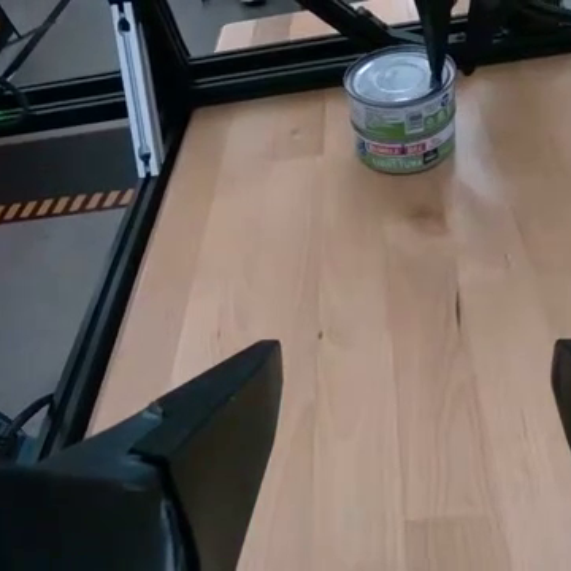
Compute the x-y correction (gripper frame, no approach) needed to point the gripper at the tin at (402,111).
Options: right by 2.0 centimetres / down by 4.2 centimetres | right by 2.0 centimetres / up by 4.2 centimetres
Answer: right by 2.0 centimetres / up by 4.2 centimetres
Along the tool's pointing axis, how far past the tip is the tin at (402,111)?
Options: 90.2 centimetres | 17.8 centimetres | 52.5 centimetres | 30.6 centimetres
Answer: 30.6 centimetres
